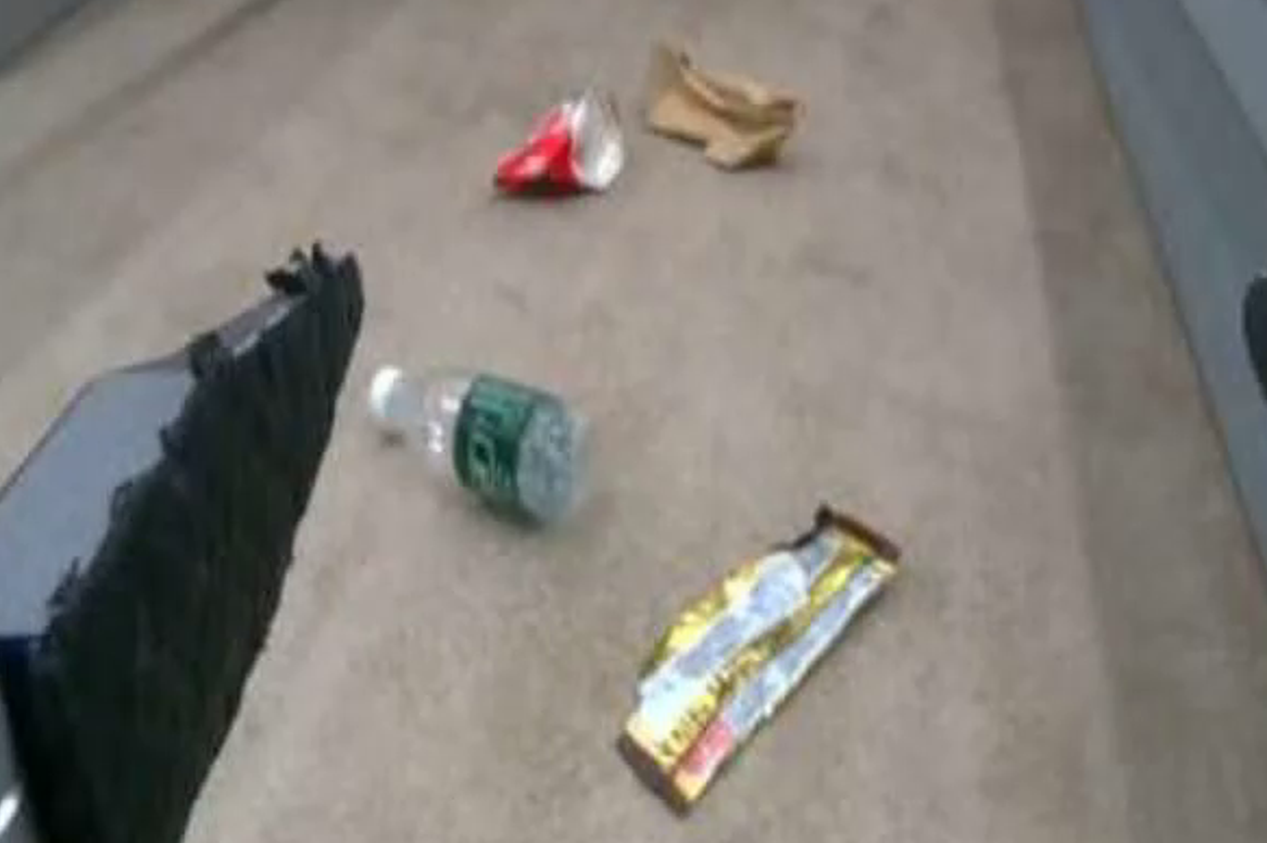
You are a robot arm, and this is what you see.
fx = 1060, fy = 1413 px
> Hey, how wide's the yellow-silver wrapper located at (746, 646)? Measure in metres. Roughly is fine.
Approx. 0.07 metres
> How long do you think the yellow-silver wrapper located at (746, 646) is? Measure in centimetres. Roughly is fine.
Approx. 20 centimetres
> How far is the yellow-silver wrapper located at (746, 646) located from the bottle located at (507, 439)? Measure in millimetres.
Approx. 176 millimetres
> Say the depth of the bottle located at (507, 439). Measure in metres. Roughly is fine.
Approx. 0.66 metres
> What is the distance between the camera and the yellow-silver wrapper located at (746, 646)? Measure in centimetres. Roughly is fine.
Approx. 62 centimetres
